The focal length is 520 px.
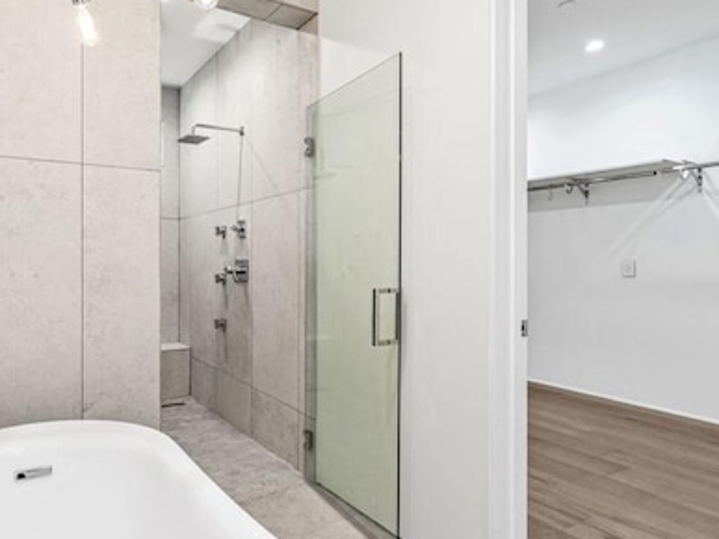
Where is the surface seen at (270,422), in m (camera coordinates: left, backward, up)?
(0.54, -3.03, -0.91)

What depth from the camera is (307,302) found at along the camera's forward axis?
266 centimetres

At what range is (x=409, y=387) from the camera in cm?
213

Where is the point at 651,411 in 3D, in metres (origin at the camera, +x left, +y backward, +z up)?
(-2.11, -4.14, -1.04)

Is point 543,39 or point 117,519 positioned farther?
point 543,39

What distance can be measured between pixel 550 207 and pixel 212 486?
168 inches

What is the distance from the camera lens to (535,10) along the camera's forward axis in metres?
3.35

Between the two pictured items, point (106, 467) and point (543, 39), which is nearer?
point (106, 467)

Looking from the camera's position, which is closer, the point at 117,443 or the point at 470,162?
the point at 117,443

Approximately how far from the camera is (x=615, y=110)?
4.42 meters

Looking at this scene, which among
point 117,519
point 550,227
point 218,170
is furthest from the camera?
point 550,227

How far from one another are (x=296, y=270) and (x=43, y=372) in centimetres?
135

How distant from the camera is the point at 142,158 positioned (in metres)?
2.00

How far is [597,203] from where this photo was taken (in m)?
4.52

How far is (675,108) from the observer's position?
4.06m

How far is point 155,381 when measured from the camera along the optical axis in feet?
6.72

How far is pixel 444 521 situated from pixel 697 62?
370cm

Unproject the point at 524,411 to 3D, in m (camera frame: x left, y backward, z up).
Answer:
(-0.55, -1.87, -0.49)

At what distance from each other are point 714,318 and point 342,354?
286 cm

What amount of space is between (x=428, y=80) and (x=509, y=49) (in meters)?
0.32

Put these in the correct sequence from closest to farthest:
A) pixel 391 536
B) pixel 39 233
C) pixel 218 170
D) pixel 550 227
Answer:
pixel 39 233
pixel 391 536
pixel 218 170
pixel 550 227

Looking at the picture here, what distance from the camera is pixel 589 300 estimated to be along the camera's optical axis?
4571 millimetres

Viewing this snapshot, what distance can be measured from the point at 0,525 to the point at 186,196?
128 inches
